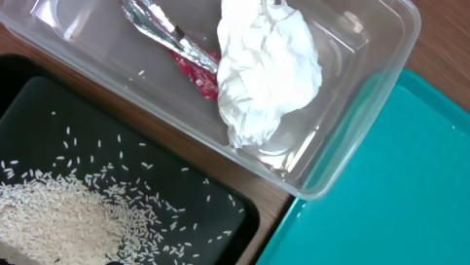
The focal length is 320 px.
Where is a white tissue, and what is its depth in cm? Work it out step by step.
Pixel: (271, 69)
Opposite edges: (218, 70), (320, 70)
Span in the image = 320 - 218 = 102 px
True span ≈ 10.1 cm
Distance = focal length × true span / span in the image = 320 × 10.1 / 102 = 31.7 cm
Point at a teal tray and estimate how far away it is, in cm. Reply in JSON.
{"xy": [437, 203], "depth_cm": 39.0}
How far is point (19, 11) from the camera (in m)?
0.288
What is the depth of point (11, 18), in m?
0.283
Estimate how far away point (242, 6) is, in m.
0.285
